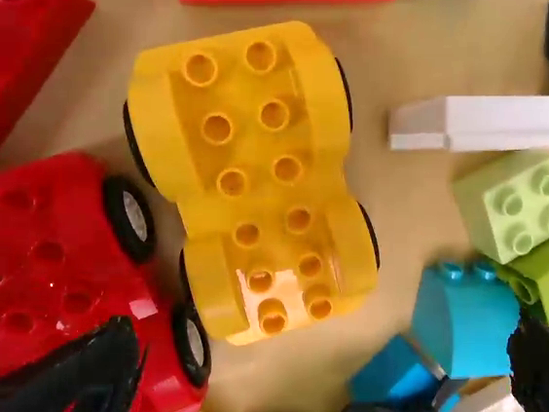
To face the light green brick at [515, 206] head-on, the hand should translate 0.072 m right and 0.009 m up.
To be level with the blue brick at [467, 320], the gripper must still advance 0.041 m.
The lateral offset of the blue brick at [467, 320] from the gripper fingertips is 0.057 m right.
